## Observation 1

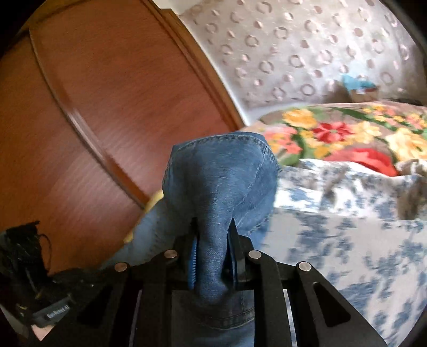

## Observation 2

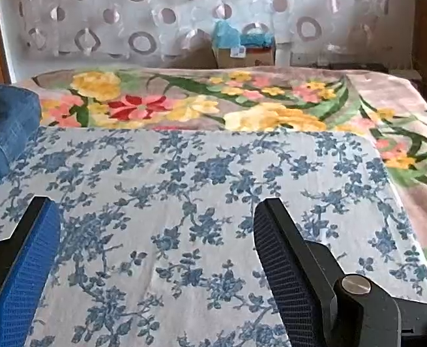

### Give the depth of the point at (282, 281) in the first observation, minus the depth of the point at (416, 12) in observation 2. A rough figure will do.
-73 in

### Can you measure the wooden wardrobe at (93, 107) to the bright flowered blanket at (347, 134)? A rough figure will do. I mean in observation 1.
41 in

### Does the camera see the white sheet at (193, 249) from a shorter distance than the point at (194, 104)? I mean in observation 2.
yep

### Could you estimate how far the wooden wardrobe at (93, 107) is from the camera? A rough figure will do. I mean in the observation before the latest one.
17 in

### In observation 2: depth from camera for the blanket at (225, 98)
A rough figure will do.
52 in

